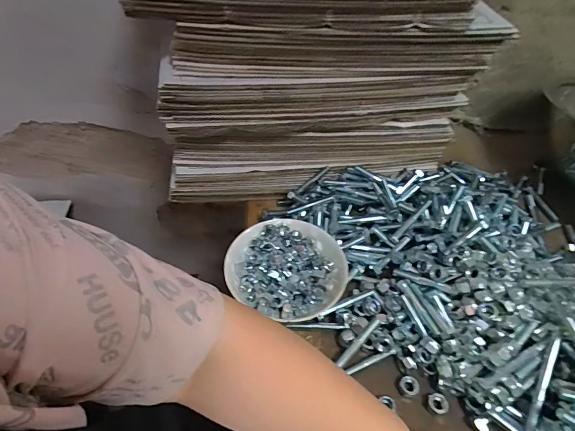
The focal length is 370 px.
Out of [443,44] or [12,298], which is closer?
[12,298]

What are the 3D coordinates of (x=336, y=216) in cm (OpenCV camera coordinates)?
(6.6, 0.2, 50.0)

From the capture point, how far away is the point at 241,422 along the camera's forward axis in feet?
0.89

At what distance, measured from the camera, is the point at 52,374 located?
0.620 ft

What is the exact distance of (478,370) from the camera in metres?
0.37

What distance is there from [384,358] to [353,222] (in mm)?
178

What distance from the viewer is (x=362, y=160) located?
0.54 m

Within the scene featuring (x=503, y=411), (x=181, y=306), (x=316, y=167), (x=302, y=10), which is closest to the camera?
(x=181, y=306)

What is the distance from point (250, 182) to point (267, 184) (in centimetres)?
2.4

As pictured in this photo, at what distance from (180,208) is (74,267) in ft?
2.42

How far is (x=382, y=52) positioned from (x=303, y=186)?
20.0 centimetres

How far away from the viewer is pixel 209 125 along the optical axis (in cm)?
45.3

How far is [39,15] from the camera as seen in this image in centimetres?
52.0

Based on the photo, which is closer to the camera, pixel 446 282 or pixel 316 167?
pixel 446 282

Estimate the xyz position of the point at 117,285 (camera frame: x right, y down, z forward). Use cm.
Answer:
(-9.5, 3.9, 20.8)

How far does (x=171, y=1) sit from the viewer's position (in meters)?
0.38

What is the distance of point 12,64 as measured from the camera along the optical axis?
2.023 ft

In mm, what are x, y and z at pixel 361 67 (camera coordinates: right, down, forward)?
(88, -178, 449)

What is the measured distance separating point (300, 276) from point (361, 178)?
7.23 inches

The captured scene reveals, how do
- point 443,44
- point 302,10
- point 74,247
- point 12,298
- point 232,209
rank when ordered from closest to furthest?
point 12,298
point 74,247
point 302,10
point 443,44
point 232,209

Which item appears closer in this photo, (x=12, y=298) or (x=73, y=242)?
(x=12, y=298)

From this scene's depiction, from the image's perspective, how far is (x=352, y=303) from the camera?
43.2 centimetres

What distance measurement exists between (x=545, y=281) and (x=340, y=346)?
0.788 feet
